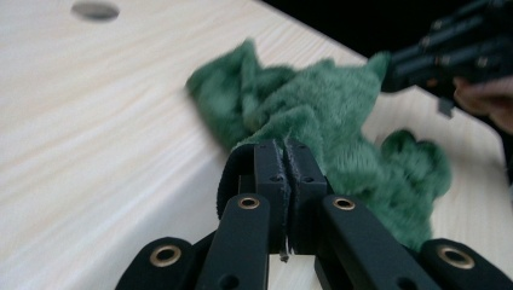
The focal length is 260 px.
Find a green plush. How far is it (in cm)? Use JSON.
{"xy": [309, 105], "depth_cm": 14.8}
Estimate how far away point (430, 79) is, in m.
0.211
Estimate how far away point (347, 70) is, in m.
0.175
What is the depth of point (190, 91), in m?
0.259
